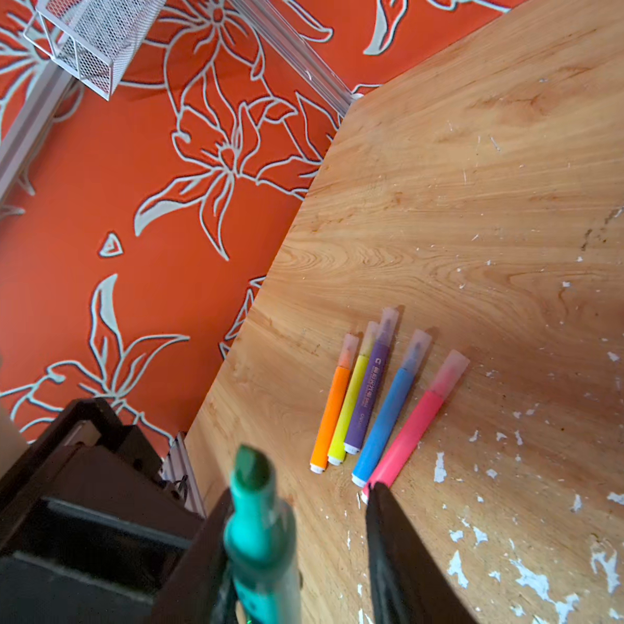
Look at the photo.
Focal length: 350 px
Of the blue pen located at x=419, y=345 or the green pen located at x=260, y=531, which would a left-moving sweep hit last?
Answer: the green pen
Which side of the pink pen located at x=395, y=458, right or left in the camera view, faces away from the green pen located at x=260, y=531?
Answer: right
If pixel size alone were used to judge real size, would that method overestimate or underestimate the green pen located at x=260, y=531 relative to the blue pen located at x=419, y=345?
Answer: overestimate
Were the two exactly the same model, which would appear bigger in this gripper's view, the green pen located at x=260, y=531 or the yellow pen located at x=336, y=453?
Answer: the green pen
If the photo is cropped starting at the upper edge, would the blue pen located at x=419, y=345 be removed before the yellow pen located at x=336, y=453?
Answer: yes
After turning this image 90 degrees to the left, is the blue pen located at x=419, y=345 in the top or bottom half?
Answer: top
